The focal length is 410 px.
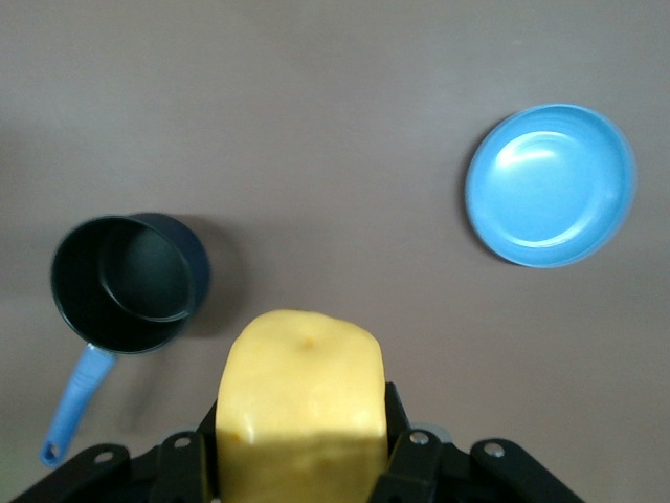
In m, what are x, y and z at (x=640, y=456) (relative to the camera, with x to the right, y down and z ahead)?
(0.437, 0.293, 0.580)

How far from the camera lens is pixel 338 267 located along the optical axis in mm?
541

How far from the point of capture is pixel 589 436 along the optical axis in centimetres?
57.6

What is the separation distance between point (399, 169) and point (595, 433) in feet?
1.543

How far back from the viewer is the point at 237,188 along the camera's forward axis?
525 millimetres

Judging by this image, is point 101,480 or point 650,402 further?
point 650,402

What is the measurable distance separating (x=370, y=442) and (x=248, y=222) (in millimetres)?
448

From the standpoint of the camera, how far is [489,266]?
0.534 meters

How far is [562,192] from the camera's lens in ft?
1.664

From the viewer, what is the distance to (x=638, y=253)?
1.719 feet

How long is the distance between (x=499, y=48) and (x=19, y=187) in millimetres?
640

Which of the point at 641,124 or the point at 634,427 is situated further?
the point at 634,427

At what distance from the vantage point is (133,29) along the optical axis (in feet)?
1.612

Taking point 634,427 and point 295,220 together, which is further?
point 634,427

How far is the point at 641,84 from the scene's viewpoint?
19.05 inches

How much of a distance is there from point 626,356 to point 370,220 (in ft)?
1.316

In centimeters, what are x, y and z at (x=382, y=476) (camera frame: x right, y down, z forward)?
(1.0, 5.0, 9.1)

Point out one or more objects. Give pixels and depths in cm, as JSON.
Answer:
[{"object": "yellow potato", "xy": [302, 411], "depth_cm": 11.1}]
